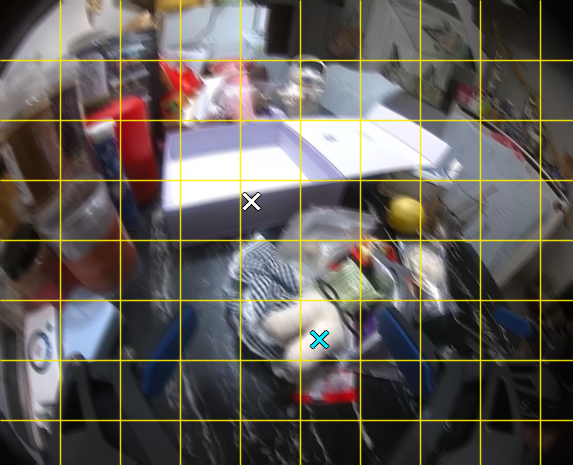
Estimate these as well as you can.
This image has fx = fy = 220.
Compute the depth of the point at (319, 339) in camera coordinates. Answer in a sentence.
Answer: Along the camera's viewing axis, the point at (319, 339) is 12.2 centimeters out.
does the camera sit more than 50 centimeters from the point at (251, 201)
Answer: nope
